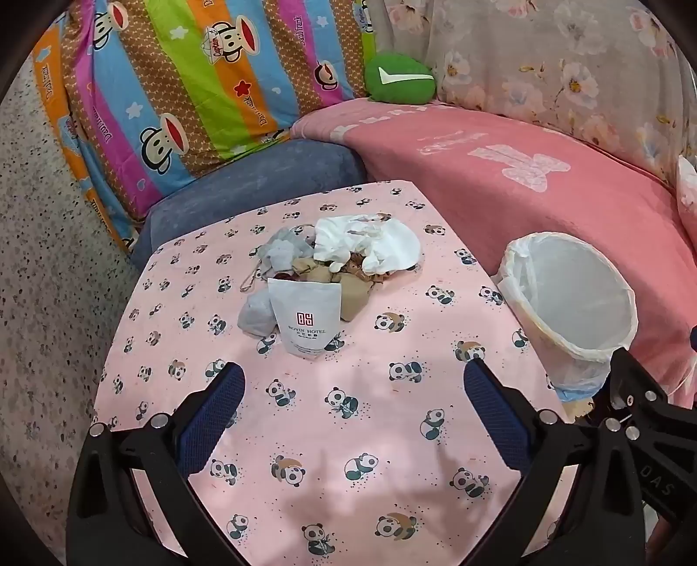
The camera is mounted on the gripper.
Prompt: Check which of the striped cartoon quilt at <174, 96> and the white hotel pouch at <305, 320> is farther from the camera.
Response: the striped cartoon quilt

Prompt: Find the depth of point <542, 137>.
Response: 25.3 inches

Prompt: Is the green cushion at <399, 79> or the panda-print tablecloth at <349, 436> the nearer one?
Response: the panda-print tablecloth

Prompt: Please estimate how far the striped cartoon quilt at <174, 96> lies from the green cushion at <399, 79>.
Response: 38.5 inches

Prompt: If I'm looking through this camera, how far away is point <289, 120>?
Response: 38.2 inches

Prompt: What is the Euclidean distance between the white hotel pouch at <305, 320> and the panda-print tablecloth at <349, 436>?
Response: 4.8 inches

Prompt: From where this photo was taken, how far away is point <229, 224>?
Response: 21.6 inches

